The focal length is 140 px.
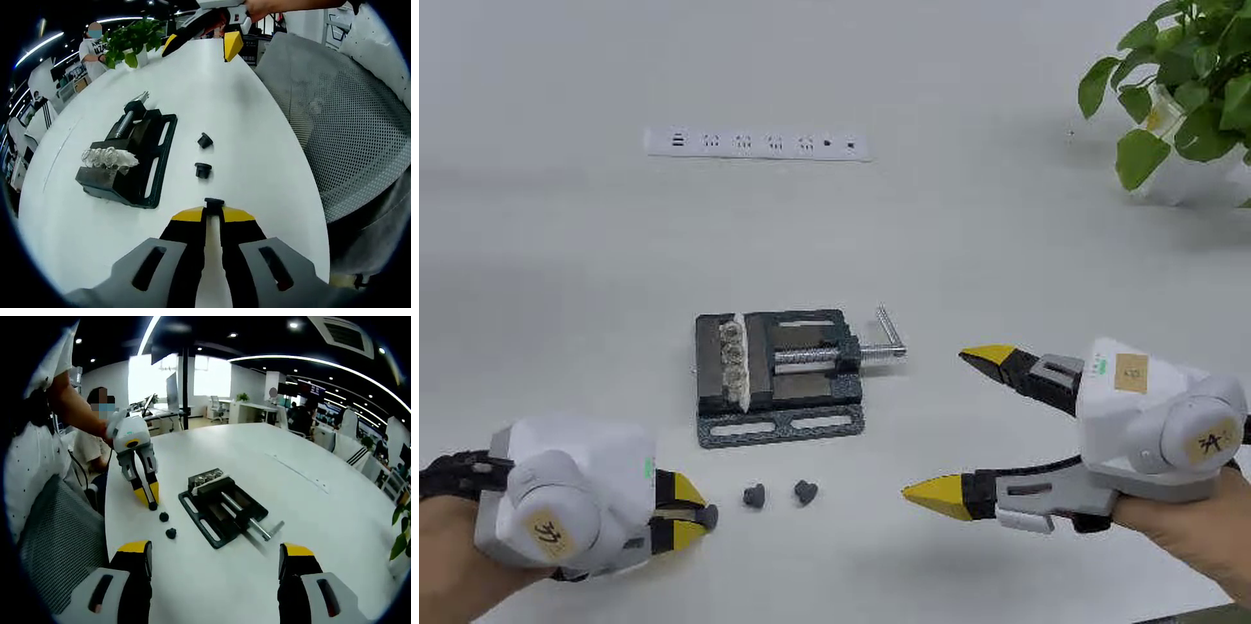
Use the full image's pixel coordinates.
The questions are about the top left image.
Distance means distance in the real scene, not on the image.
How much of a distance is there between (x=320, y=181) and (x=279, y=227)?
0.306 feet

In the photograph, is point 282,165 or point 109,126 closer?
point 282,165

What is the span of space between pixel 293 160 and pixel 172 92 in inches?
11.50

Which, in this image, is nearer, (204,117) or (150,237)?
(150,237)

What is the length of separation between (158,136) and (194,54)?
0.63 metres

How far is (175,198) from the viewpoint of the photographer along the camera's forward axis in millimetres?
137

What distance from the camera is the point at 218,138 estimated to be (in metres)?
0.19

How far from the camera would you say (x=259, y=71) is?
32.2 cm

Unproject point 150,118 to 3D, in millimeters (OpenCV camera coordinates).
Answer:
(-91, -47, 188)

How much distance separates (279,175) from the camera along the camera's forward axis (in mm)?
146

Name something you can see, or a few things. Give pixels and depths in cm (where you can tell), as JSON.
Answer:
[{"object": "mesh chair", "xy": [334, 110]}, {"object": "vials", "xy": [203, 171], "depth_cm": 14.7}, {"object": "vise", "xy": [146, 138], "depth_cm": 17.0}]

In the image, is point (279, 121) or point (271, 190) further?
point (279, 121)

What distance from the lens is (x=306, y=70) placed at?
0.586 ft

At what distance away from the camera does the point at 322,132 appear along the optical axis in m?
0.15

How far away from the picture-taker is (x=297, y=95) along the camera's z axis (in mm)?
204

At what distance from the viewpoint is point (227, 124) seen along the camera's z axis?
20.8 cm

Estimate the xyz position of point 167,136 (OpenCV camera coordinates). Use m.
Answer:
(-0.063, -0.019, 0.190)

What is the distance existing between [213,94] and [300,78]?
0.19 meters
